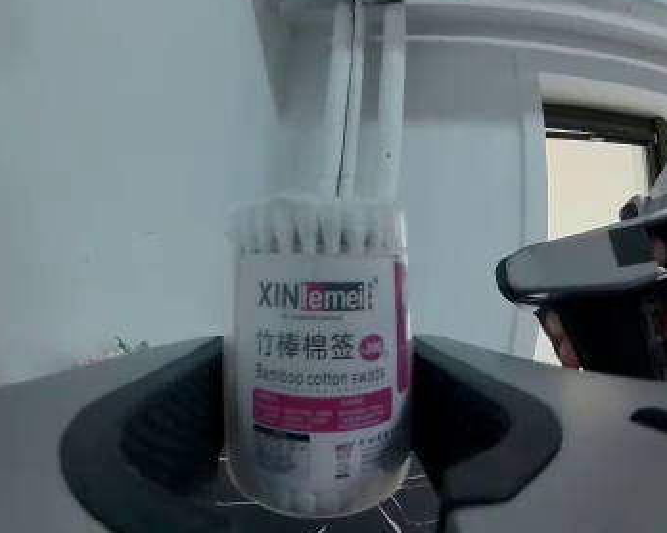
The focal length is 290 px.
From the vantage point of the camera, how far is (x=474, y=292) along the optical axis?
1152mm

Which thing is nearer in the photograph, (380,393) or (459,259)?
(380,393)

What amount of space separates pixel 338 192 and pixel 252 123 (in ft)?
1.412

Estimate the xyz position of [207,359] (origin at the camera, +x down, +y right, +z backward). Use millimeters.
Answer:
(35, -45, -102)

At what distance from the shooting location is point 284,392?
0.087 metres

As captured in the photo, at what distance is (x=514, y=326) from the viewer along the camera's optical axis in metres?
1.146

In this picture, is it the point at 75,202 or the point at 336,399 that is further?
the point at 75,202

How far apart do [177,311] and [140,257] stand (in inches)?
8.56

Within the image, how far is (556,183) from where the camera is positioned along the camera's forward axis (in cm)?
131.0

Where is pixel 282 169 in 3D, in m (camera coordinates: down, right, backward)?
(-0.426, -0.226, -1.221)

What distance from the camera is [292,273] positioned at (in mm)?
84

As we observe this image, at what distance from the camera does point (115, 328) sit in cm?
56.3

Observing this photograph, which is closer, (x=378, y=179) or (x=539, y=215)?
(x=378, y=179)

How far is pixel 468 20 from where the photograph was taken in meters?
0.995

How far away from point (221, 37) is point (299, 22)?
0.671m

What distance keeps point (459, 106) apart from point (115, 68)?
4.046 feet

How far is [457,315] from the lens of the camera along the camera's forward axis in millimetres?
1172

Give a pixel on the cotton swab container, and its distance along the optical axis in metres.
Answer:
(317, 353), 0.085 metres
